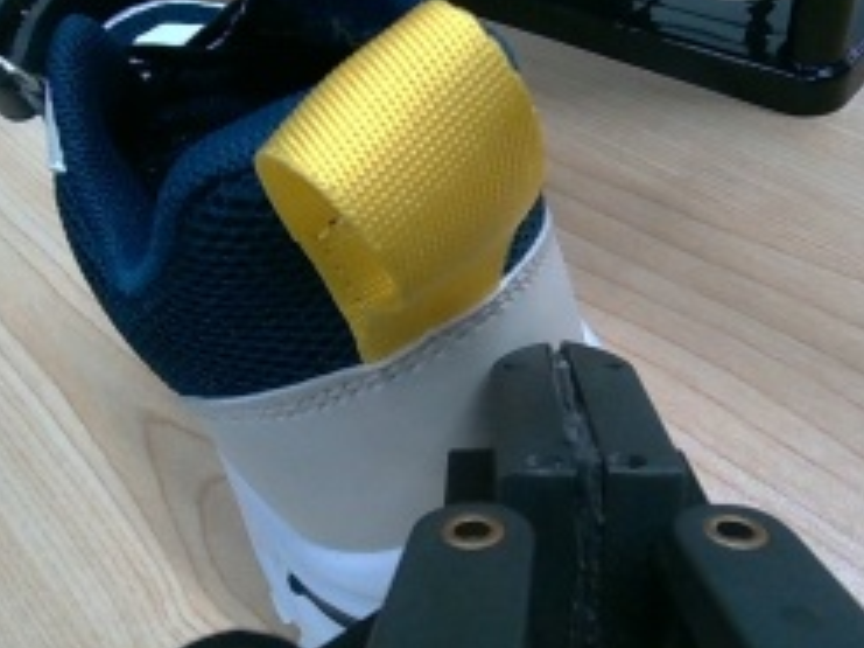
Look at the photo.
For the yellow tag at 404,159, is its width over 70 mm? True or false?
False.
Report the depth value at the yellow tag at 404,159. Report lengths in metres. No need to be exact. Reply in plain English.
In this image, the depth of the yellow tag at 404,159 is roughly 0.08 m.
